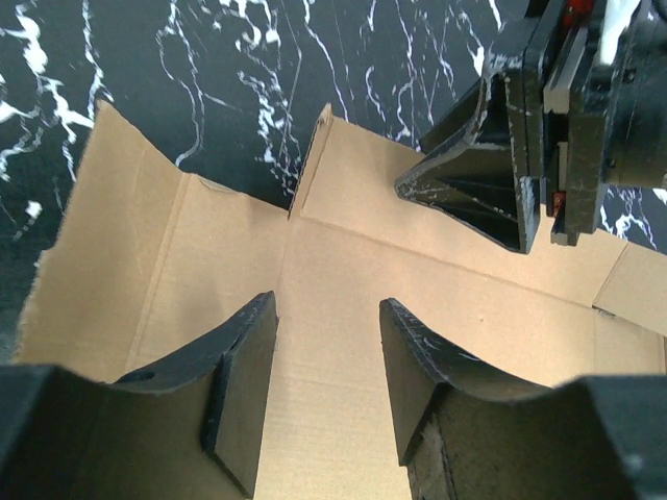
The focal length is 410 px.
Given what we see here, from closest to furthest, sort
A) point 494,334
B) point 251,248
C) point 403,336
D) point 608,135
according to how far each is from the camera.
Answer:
point 403,336
point 608,135
point 251,248
point 494,334

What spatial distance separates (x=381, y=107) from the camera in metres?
0.277

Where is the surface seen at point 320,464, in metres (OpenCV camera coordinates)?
(-0.008, 0.112, 0.214)

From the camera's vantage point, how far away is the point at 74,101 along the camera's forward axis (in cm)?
20.0

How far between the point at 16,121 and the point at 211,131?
89 mm

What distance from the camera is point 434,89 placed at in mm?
301

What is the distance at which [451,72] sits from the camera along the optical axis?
0.313 m

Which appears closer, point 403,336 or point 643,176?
point 403,336

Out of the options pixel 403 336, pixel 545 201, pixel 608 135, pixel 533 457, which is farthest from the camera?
pixel 545 201

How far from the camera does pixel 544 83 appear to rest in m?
0.119

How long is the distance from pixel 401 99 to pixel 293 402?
213 millimetres

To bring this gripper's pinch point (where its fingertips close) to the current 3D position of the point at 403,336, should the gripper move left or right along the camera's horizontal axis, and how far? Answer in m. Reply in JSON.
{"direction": "right", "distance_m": 0.019}

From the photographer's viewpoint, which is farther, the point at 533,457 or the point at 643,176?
the point at 643,176

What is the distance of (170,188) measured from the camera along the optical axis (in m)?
0.202

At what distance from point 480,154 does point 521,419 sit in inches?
5.89

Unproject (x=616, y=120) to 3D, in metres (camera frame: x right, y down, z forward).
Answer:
(0.093, -0.044, 0.133)

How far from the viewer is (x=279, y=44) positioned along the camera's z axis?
0.834ft

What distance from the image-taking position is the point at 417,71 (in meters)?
0.298

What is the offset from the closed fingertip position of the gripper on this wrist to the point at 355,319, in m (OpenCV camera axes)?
(0.014, 0.019, 0.089)

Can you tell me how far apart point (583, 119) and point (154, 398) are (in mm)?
131

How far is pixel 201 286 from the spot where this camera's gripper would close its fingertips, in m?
0.088

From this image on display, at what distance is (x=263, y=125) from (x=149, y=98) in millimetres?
62

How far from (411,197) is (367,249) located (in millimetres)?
43

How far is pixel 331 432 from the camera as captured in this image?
22.0 cm

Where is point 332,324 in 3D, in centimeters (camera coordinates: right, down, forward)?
(-0.1, 4.0, 23.2)

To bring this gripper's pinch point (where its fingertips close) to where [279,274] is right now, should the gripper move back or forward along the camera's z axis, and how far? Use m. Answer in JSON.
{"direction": "forward", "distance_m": 0.076}

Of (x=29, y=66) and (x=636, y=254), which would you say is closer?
(x=29, y=66)
